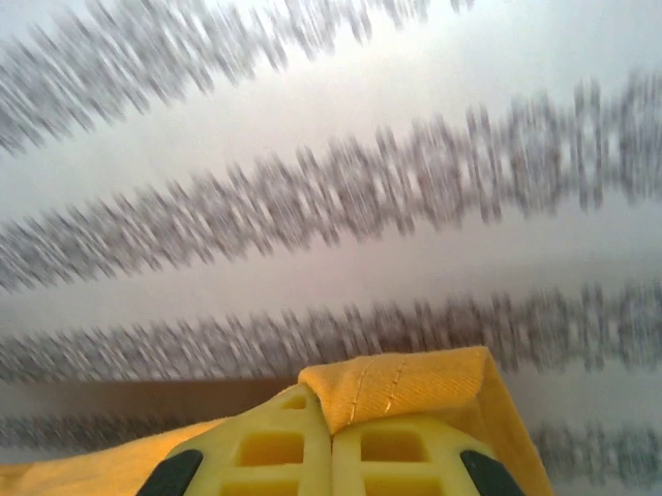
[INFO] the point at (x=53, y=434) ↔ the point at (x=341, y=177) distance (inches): 23.5
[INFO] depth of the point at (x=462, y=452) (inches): 2.5
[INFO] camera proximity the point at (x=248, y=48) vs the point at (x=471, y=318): point at (x=248, y=48)
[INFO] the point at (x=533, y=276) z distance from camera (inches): 11.4
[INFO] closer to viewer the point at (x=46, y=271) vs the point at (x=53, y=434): point at (x=46, y=271)
